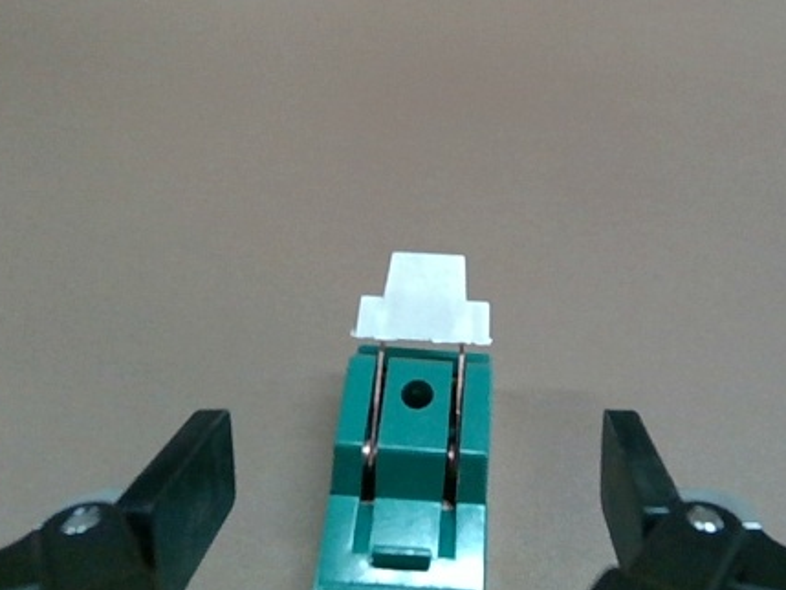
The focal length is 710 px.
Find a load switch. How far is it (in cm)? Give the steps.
Position in the image: (407, 482)
Edge pixels: (335, 439), (488, 446)
Span in pixels = √((488 - 335)² + (446 - 439)²) = 153 px
Actual span ≈ 4.0 cm
Depth = focal length × actual span / span in pixels = 710 × 4.0 / 153 = 18.6 cm
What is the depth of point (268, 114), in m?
0.339
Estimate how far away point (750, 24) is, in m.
0.426
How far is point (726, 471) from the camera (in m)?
0.234
